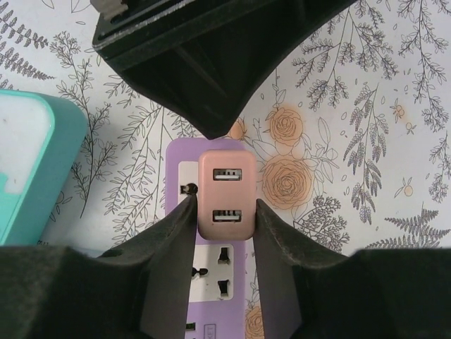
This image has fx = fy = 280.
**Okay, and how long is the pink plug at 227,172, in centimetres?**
4.0 centimetres.

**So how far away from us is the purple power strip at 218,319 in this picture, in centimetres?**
16.5 centimetres.

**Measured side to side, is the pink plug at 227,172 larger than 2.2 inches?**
Nope.

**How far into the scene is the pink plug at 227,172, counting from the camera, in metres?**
0.123 metres.

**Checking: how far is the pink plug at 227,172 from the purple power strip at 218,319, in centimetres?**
9.8 centimetres.

